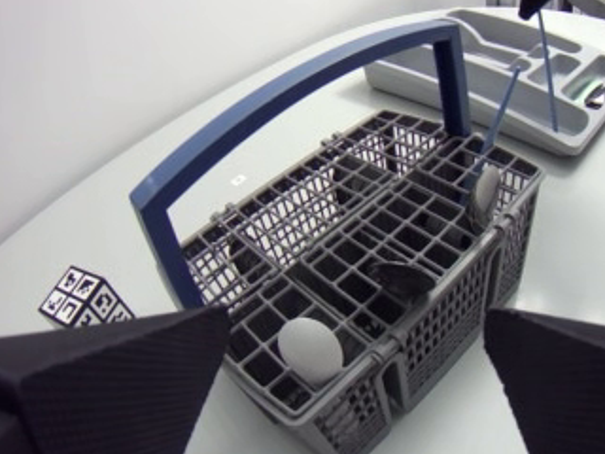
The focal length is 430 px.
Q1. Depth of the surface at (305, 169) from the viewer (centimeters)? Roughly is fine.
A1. 30

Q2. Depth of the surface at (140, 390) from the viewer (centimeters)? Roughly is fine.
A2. 7

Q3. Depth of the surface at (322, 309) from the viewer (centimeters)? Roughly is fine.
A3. 21

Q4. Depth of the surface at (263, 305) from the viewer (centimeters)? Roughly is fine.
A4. 22

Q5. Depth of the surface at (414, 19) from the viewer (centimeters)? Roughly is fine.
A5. 82

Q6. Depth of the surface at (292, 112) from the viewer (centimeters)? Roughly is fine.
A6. 62

